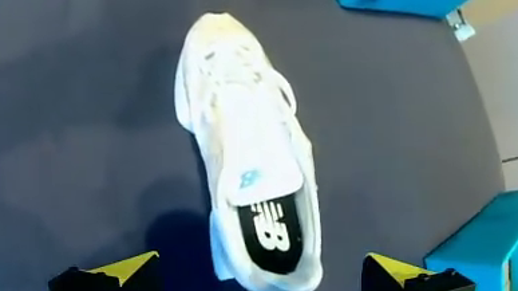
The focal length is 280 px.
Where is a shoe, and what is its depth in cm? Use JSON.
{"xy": [248, 148], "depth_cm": 20.9}
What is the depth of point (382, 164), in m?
0.360
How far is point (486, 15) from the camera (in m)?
1.453
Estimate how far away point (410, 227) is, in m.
0.357
